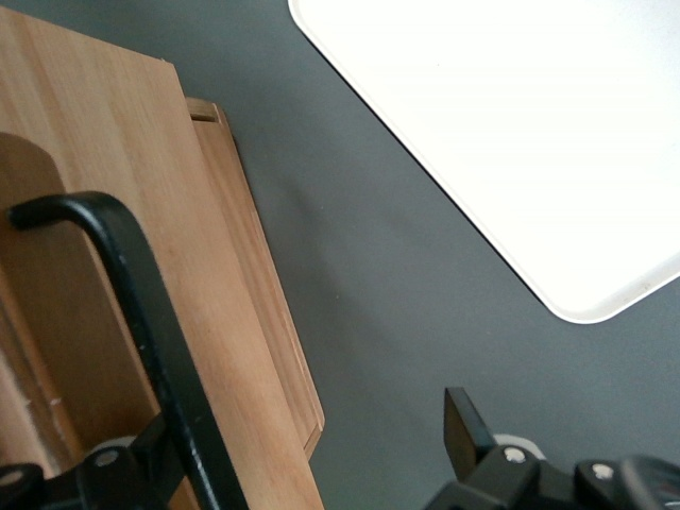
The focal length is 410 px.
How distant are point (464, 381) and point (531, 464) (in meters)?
0.317

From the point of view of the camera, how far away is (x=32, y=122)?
0.449 feet

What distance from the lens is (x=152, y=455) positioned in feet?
0.352

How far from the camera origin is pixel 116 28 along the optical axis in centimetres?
38.8

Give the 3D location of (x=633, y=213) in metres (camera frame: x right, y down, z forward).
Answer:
(0.225, -0.033, 0.317)

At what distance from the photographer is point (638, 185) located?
0.311 meters

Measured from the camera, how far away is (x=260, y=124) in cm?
37.7

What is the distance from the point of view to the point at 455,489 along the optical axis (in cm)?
7.8

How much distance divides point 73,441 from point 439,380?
330 mm

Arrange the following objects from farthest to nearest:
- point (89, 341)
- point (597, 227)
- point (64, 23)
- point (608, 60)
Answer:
point (64, 23) → point (597, 227) → point (608, 60) → point (89, 341)

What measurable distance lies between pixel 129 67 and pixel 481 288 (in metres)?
0.306

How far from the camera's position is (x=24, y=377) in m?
0.120

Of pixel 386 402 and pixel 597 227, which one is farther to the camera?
pixel 386 402

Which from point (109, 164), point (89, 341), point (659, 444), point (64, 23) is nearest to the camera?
point (89, 341)

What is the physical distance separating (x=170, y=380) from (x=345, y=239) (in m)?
0.288

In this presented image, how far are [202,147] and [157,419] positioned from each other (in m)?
0.260

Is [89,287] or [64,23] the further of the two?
[64,23]

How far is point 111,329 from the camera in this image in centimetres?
14.2

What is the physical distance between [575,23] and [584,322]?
9.16 inches

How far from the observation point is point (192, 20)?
367mm

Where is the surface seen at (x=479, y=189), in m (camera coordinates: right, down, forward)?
(0.112, -0.055, 0.341)

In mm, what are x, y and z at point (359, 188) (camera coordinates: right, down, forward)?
(13, -60, 369)
